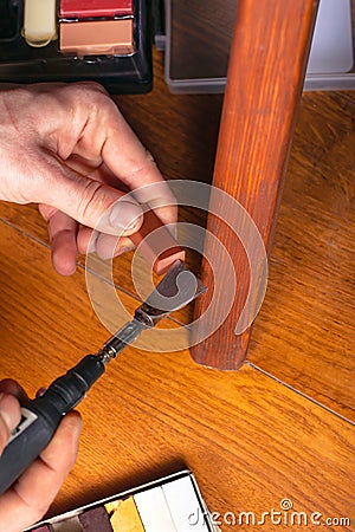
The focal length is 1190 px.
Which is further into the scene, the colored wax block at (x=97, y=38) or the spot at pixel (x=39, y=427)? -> colored wax block at (x=97, y=38)
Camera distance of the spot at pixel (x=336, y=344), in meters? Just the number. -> 0.599
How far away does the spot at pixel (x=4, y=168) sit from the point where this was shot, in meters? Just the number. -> 0.563
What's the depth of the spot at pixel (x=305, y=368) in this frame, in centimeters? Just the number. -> 59.5
